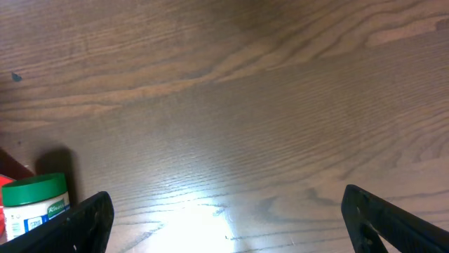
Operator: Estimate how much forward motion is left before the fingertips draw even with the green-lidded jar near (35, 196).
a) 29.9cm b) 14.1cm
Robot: b
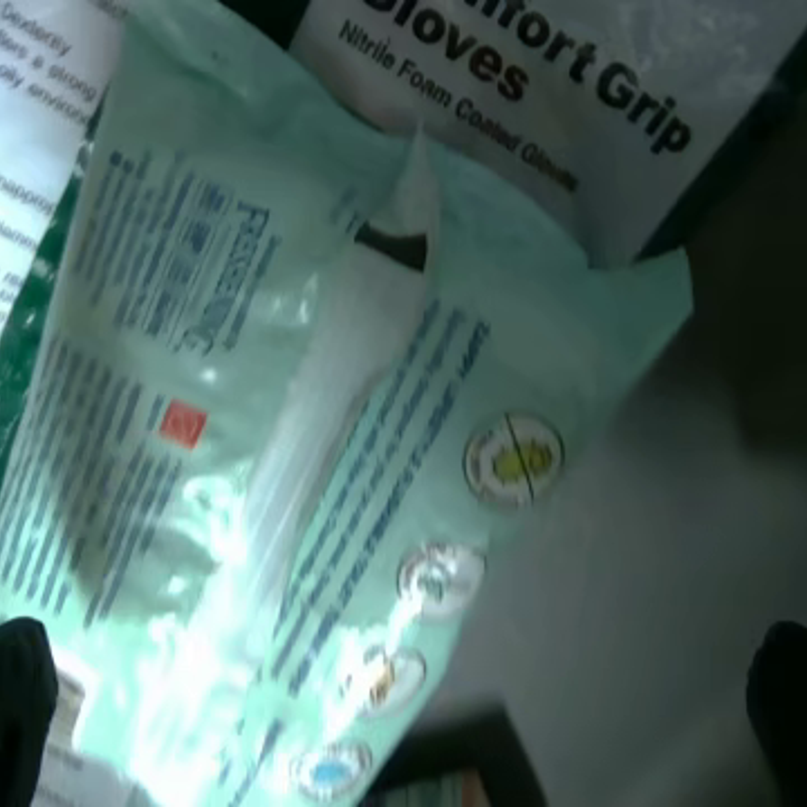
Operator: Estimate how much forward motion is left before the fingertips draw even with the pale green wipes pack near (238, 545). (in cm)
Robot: 0.8cm
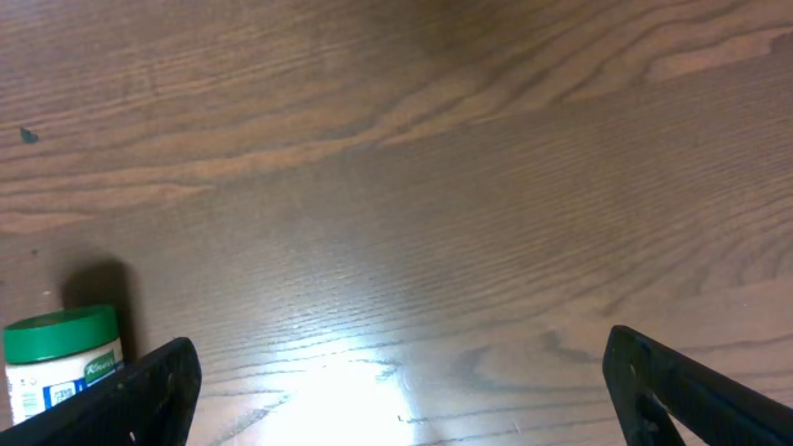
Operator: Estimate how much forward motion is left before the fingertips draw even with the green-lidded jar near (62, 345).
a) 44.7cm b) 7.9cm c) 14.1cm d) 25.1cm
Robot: c
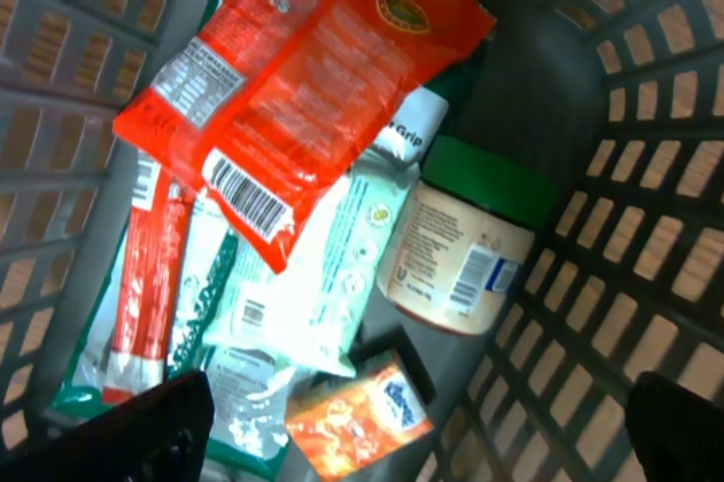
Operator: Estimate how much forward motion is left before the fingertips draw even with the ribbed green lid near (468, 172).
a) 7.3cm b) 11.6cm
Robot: b
